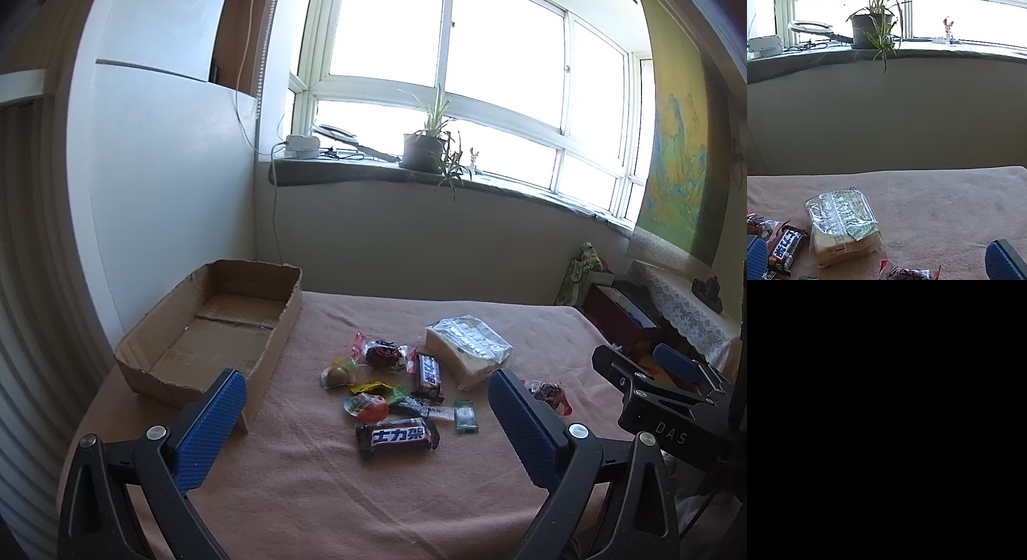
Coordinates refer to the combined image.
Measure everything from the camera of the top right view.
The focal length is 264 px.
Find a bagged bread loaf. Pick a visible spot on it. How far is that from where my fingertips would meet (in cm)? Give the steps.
Where the fingertips would meet: at (876, 237), depth ≈ 12.9 cm
Bagged bread loaf: at (842, 225), depth ≈ 29.8 cm
Ahead = object depth - fingertip depth = 29.8 - 12.9 = 16.9 cm
Right of the fingertips ≈ -3.7 cm
Down from the fingertips ≈ 3.4 cm
Distance = √(ahead² + right² + down²) = √(16.9² + (-3.7)² + 3.4²) = 17.6 cm
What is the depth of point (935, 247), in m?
0.310
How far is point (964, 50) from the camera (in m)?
0.768
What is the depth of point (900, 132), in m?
0.869
